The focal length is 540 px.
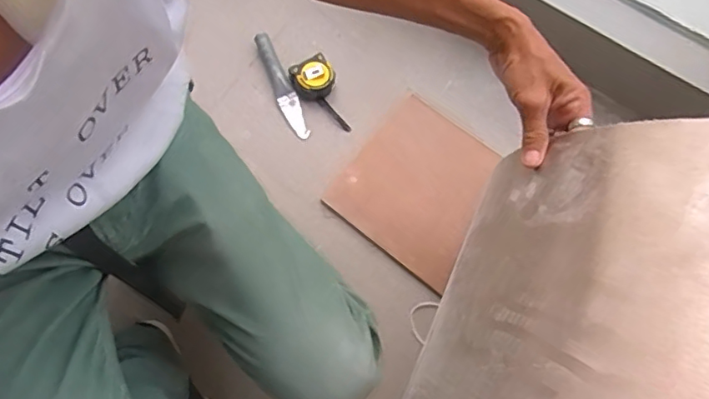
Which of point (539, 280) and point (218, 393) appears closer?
point (539, 280)

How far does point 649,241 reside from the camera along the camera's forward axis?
1.251ft

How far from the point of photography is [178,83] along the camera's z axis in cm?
47.9

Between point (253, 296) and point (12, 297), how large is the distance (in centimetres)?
19.9

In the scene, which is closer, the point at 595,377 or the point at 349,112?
the point at 595,377

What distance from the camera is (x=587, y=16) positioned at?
0.846m

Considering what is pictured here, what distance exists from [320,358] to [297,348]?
0.025m

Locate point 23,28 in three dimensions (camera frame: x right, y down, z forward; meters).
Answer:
(-0.155, -0.080, 0.245)

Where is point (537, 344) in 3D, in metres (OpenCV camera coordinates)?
(0.132, 0.105, 0.395)

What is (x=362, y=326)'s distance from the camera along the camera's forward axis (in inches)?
22.12

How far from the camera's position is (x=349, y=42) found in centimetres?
96.5

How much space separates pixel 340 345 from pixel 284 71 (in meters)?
0.589

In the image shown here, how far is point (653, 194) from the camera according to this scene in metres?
0.396

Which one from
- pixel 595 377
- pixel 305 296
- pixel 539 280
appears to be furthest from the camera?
pixel 305 296

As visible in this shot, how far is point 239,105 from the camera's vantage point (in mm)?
933

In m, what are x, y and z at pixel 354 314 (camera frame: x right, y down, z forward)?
(-0.001, 0.122, 0.565)

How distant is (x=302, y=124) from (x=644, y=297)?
0.649 m

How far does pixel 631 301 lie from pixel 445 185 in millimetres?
510

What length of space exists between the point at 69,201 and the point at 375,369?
33.8 centimetres

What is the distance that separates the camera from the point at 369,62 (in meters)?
0.957

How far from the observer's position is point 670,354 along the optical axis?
0.340 meters

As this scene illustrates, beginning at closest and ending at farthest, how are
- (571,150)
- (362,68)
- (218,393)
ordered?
(571,150)
(218,393)
(362,68)

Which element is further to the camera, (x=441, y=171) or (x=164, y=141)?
(x=441, y=171)
